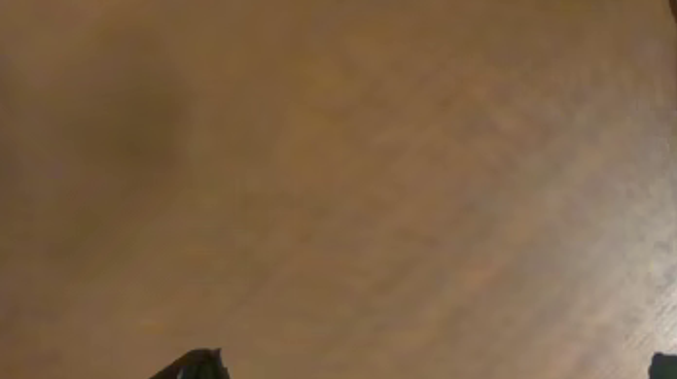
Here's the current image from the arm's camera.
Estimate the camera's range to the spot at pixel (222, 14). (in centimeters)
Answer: 19.9 cm.
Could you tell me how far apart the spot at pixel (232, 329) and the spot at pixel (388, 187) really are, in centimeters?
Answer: 6.6 cm.
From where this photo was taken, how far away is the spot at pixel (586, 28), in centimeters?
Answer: 19.6 cm.
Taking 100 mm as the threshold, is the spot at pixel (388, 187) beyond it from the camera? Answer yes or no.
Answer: Yes.
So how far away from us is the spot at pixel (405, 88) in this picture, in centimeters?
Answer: 20.0 cm.
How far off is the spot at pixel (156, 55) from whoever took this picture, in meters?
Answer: 0.201 m.
